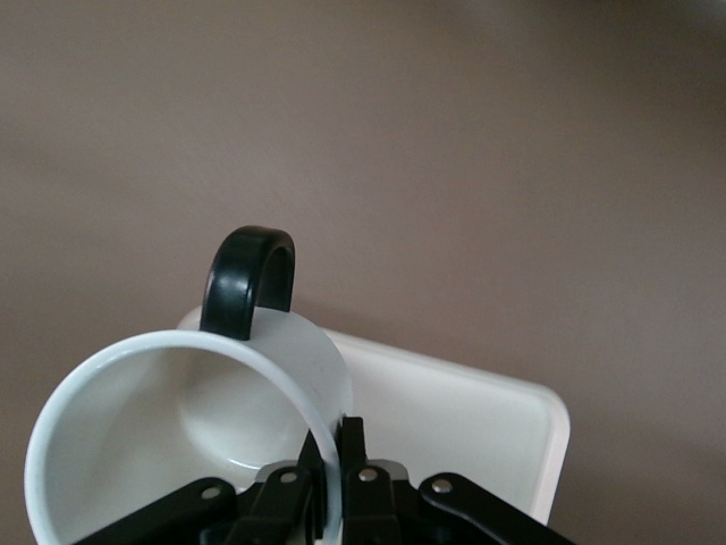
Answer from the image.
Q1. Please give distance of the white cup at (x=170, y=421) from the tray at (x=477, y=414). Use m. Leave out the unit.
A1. 0.234

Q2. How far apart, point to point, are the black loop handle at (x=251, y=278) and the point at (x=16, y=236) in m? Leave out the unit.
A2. 0.276

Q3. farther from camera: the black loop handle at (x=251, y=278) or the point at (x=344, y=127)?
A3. point at (x=344, y=127)

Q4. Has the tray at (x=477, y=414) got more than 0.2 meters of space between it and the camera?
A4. yes

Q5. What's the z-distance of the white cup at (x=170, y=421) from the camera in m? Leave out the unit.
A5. 0.189

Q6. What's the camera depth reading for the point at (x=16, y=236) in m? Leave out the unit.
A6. 0.311

